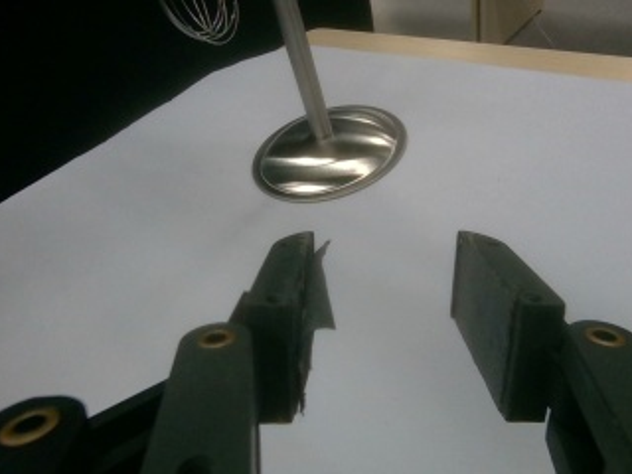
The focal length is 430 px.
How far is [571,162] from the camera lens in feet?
0.999

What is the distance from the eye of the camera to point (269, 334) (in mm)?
75

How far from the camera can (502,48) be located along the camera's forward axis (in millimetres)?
481

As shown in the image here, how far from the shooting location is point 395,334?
0.248 m

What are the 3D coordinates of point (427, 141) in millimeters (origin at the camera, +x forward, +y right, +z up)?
(370, 98, 84)

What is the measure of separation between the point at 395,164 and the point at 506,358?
0.299 metres

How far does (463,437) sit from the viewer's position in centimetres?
19.9

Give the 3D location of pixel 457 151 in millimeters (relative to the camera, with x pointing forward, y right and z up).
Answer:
(350, 118, 72)

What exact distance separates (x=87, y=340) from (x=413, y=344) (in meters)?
0.230

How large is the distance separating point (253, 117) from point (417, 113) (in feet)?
0.608

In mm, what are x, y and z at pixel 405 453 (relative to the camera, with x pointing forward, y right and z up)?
(202, 43, -104)

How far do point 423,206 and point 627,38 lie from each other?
1751 millimetres

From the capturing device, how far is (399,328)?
25.0cm

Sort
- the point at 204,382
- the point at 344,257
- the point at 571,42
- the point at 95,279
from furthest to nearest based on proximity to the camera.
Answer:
the point at 571,42, the point at 95,279, the point at 344,257, the point at 204,382

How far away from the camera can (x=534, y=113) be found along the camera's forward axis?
35.7cm

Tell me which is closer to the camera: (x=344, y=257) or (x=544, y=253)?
(x=544, y=253)

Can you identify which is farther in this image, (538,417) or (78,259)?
(78,259)

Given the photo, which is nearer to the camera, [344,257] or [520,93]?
[344,257]

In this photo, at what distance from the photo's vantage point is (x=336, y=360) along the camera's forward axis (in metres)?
0.248

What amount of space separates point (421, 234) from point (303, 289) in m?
0.227

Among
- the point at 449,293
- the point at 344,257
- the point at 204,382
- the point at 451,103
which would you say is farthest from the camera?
the point at 451,103

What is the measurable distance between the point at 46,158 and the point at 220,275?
14.09 inches

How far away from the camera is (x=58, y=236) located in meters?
0.421
